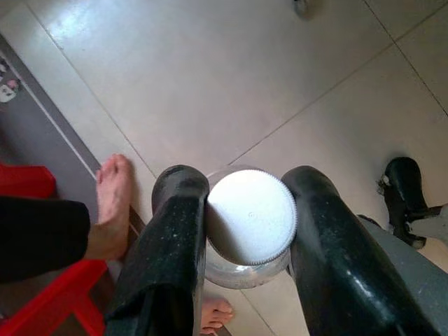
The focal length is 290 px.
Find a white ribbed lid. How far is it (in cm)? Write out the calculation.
Position in the image: (250, 216)
Opposite edges: (251, 170), (251, 264)
Size in the image = 264 − 170 = 94 px
Actual size ≈ 2.6 cm
Depth = focal length × actual size ÷ size in the image = 290 × 2.6 ÷ 94 = 8.0 cm
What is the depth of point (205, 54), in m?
0.63
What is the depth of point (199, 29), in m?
0.62
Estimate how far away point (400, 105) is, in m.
0.60
